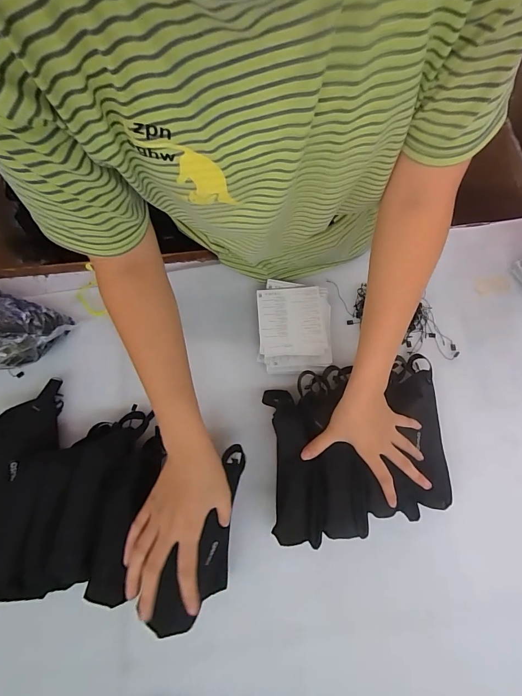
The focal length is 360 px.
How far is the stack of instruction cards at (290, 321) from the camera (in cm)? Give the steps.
Opposite edges: (290, 282), (290, 374)
Real size ≈ 14.7 cm
Size in the image = 374 − 282 = 92 px
Distance from the camera = focal length × real size / size in the image = 360 × 14.7 / 92 = 57.5 cm
